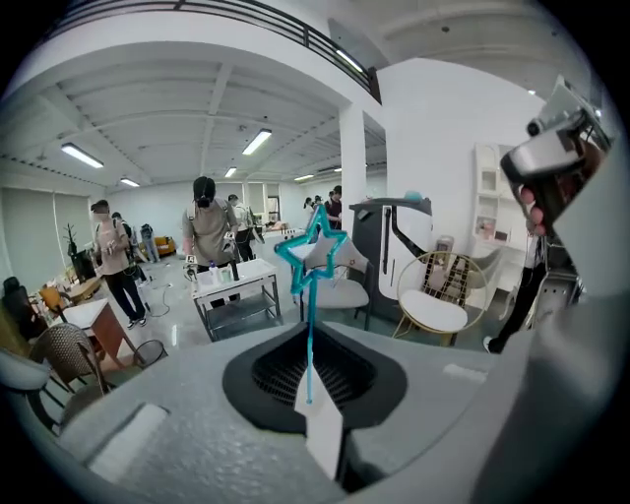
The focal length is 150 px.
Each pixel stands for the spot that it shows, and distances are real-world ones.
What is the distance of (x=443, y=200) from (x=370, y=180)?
3352mm

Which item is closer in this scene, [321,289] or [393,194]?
[321,289]

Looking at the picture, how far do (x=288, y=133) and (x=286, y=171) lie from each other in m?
2.161

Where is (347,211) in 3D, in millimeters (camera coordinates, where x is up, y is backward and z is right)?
(493, -1836, 458)

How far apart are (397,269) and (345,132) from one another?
1.779 m

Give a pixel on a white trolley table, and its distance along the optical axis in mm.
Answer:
(234,290), 1037 mm

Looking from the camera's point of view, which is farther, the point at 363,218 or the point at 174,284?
the point at 174,284

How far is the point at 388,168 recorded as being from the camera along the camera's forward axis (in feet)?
7.177

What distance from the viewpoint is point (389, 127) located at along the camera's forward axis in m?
1.947

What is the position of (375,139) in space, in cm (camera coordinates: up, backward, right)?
(259.4, -286.8, 148.9)

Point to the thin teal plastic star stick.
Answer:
[312, 296]

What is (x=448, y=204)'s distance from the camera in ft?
5.372

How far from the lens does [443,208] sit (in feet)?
5.585

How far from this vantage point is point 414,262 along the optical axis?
0.993m

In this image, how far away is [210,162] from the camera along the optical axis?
3425 mm

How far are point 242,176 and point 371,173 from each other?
4534 mm

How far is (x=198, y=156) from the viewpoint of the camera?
279.6 centimetres

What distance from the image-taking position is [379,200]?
113.3 centimetres

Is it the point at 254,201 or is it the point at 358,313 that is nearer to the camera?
the point at 358,313
